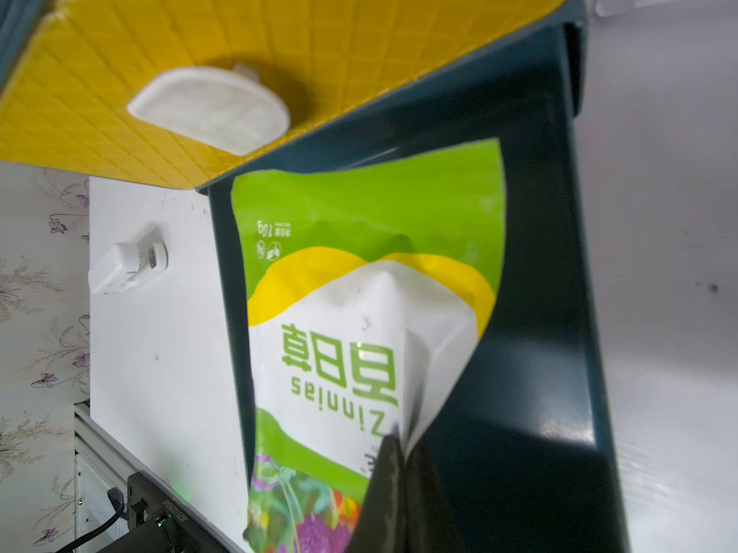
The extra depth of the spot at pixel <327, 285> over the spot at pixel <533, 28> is 32 millimeters.
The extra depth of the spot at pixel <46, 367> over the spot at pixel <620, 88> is 378 millimeters.
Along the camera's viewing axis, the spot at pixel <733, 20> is 104 millimeters out.
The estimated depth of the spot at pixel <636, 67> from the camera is 120 millimeters.
